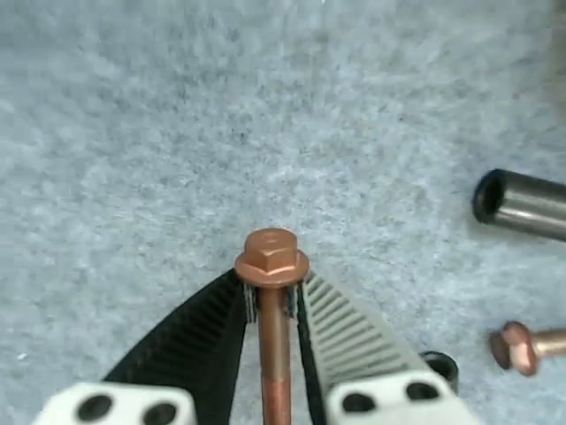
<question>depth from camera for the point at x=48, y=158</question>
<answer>about 13.1 centimeters</answer>
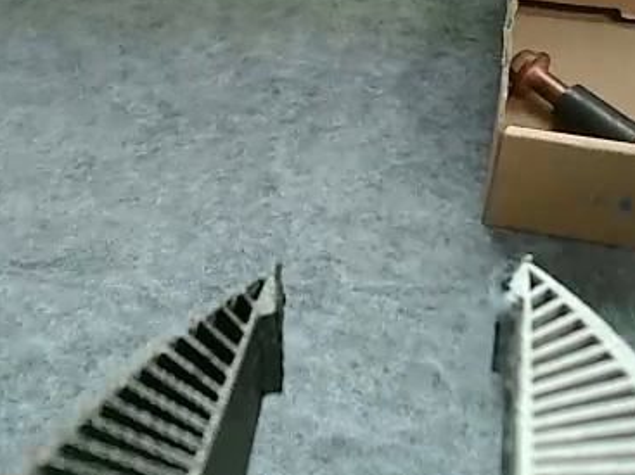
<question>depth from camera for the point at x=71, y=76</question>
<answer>about 34.4 centimeters</answer>
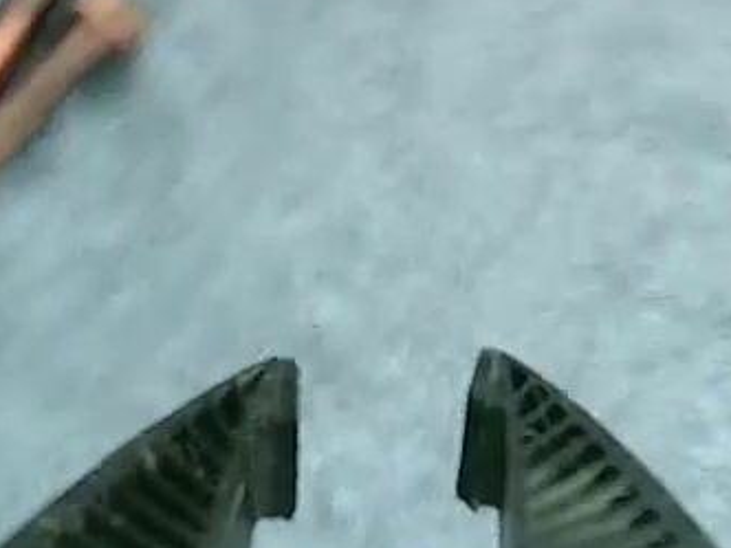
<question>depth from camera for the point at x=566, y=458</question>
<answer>about 10.9 centimeters</answer>
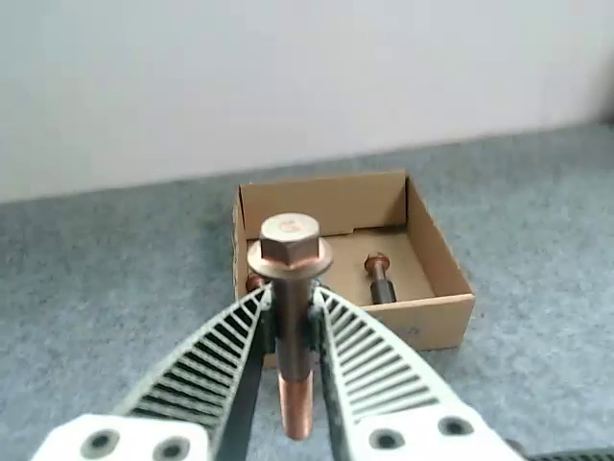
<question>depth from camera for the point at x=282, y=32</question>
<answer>about 42.2 centimeters</answer>
